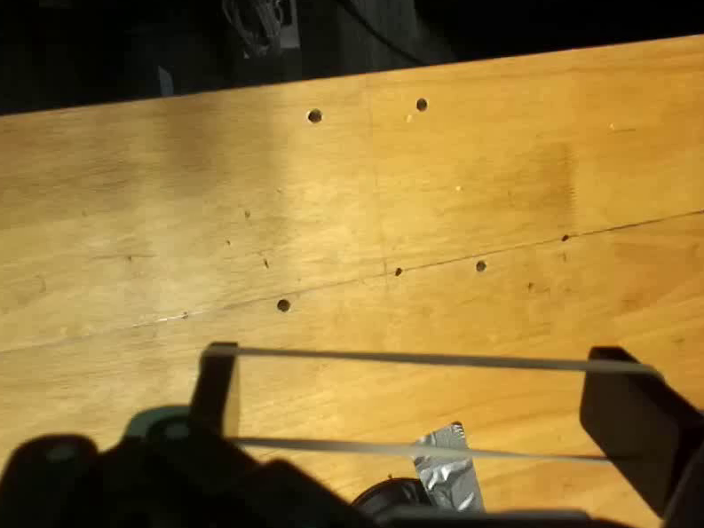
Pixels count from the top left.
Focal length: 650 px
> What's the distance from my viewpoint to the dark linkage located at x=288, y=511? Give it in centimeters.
9 centimetres
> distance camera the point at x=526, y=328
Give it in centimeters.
54 centimetres
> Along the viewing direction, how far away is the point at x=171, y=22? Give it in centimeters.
115 centimetres
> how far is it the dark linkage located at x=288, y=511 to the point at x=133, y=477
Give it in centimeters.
4 centimetres
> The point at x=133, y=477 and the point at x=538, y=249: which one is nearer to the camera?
the point at x=133, y=477
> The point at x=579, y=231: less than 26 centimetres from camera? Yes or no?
no
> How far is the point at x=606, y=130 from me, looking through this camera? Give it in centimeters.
53 centimetres
